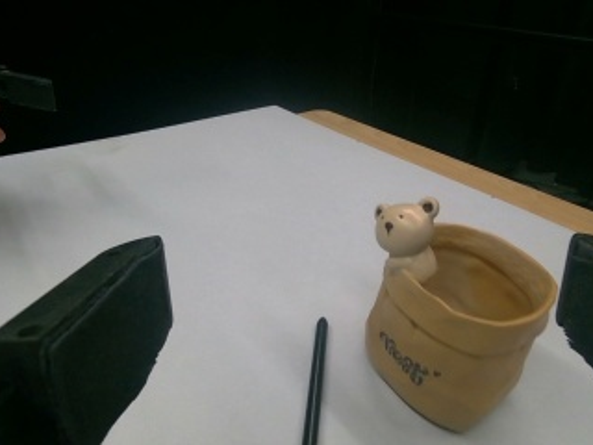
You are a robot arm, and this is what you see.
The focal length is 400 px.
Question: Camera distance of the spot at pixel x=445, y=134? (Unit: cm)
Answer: Close to 157.7 centimetres.

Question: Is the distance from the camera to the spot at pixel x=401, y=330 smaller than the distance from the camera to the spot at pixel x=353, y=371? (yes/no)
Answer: Yes.

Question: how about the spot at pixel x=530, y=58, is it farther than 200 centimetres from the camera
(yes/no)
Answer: No.

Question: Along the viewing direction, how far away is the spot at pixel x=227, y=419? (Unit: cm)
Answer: Close to 20.7 centimetres.

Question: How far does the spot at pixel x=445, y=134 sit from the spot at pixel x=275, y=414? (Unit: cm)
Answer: Best guess: 156.6 centimetres.

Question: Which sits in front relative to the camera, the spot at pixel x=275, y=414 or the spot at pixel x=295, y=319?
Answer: The nearer one is the spot at pixel x=275, y=414.

